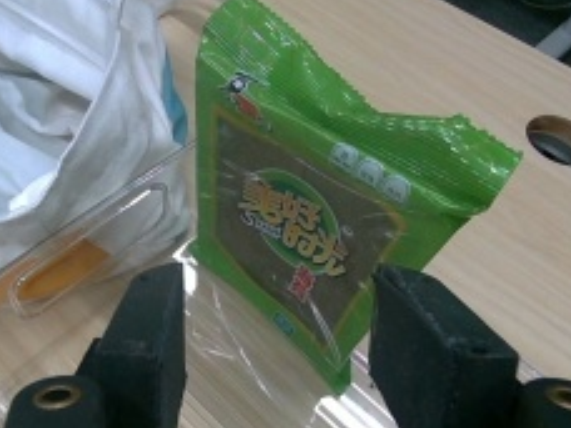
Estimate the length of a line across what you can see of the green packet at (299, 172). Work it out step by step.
True size ~ 10.2 cm
Opposite edges: (197, 92), (419, 266)
Size in pixels = sqrt((419 - 197)**2 + (266 - 92)**2) = 282 px
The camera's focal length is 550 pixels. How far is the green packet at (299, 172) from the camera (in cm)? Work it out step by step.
Distance = focal length * true size / size in pixels = 550 * 10.2 / 282 = 19.9 cm
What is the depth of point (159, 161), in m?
0.256
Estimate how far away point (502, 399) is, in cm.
7.4
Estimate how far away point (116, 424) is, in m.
0.075
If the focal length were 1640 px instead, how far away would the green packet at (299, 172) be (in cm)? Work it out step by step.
Distance = focal length * true size / size in pixels = 1640 * 10.2 / 282 = 59.3 cm
